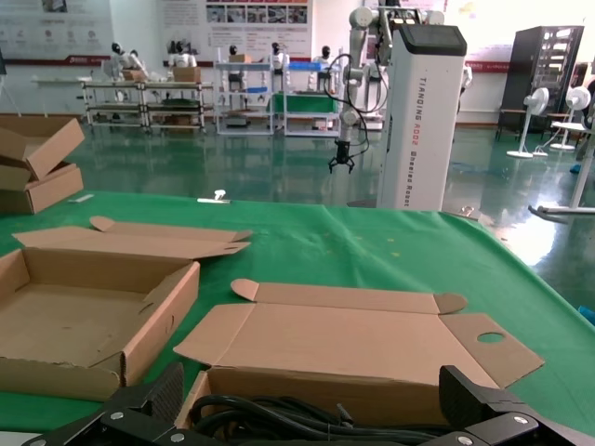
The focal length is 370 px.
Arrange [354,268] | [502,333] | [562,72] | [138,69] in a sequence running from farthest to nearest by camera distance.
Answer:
[138,69], [562,72], [354,268], [502,333]

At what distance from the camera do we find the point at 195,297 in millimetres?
466

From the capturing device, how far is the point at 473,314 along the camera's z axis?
0.431 meters

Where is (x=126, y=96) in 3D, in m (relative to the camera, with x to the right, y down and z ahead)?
(-2.614, -1.949, 5.481)

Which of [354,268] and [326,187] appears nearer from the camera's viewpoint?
[354,268]

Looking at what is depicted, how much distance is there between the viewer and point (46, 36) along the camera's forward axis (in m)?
5.494

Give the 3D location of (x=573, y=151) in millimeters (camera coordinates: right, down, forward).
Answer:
(3461, -918, 4549)

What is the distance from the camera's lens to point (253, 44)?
213.77 inches

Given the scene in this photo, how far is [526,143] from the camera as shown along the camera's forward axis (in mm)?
4749

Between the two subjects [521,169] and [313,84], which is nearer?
[521,169]

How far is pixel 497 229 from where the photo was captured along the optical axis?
7.977 ft

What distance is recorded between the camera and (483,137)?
5054 millimetres

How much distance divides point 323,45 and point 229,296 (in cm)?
560.4

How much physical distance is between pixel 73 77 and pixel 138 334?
22.232ft

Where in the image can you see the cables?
[307,419]

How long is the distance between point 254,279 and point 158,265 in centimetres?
13.1

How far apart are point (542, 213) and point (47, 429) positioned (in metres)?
3.203

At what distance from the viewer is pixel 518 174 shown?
376.7cm
